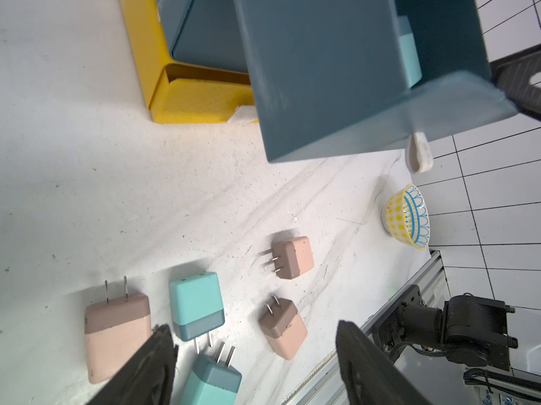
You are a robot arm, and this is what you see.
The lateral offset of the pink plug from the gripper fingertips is 98 mm to the left.
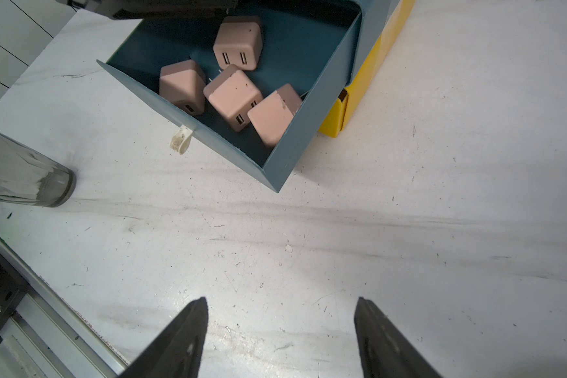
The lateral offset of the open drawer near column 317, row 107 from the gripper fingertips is 27 mm to the right.
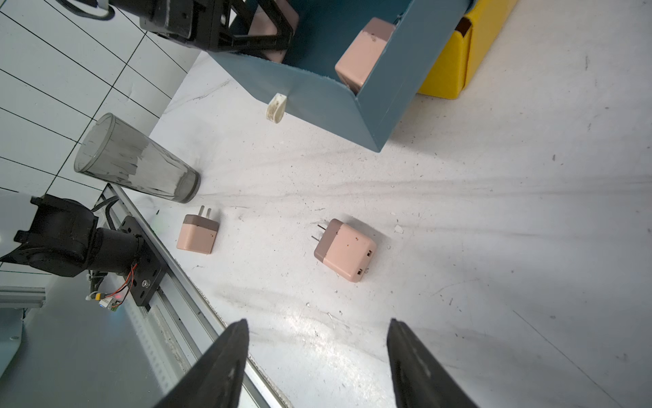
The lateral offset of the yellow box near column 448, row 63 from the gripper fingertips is 113 mm to the right.
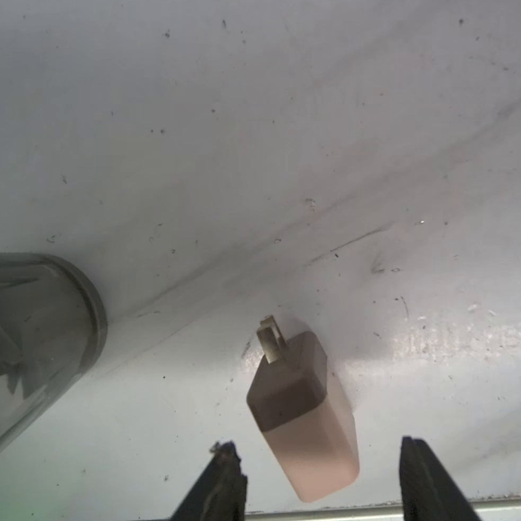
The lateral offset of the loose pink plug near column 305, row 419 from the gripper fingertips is 2 mm to the left.
